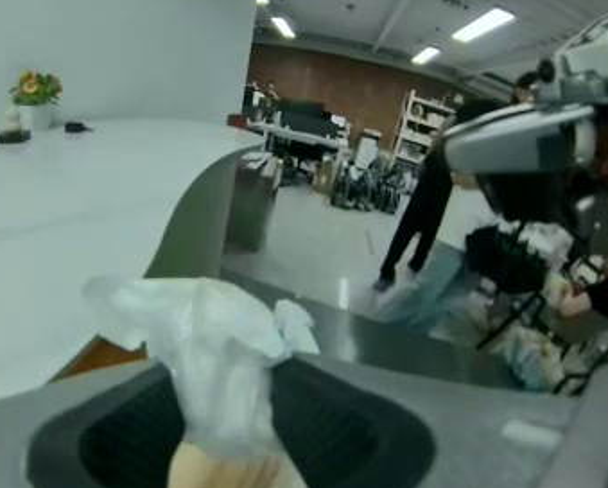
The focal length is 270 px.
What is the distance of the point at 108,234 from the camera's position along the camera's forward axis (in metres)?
0.20

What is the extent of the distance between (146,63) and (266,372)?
43.99 inches

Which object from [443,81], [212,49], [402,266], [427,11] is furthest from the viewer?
[443,81]

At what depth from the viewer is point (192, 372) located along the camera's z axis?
0.09m

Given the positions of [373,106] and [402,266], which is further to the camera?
[373,106]

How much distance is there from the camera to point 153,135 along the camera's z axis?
1.893 feet

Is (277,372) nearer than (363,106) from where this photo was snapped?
Yes

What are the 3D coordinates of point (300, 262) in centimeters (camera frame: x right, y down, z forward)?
(-2.4, 14.8, 216.3)

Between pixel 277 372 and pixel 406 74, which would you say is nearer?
pixel 277 372

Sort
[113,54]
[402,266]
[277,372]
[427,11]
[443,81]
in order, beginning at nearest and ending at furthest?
[277,372]
[113,54]
[402,266]
[427,11]
[443,81]

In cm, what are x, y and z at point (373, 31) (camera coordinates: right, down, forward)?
(145.6, -359.6, 408.4)

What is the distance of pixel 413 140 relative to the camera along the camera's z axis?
5.61 metres

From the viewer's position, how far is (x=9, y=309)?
0.339 ft

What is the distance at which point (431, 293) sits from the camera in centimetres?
142.5

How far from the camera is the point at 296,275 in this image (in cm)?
199.6

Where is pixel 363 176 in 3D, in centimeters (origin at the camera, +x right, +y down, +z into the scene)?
(82.9, -90.0, 375.6)

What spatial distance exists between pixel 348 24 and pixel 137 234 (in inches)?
211.59

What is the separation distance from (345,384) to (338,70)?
18.946 feet

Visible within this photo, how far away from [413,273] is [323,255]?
2.870ft

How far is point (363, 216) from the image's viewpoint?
3506mm

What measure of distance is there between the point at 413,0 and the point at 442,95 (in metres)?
2.80

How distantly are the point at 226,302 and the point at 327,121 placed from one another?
13.061ft

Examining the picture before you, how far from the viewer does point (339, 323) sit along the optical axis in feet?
5.02
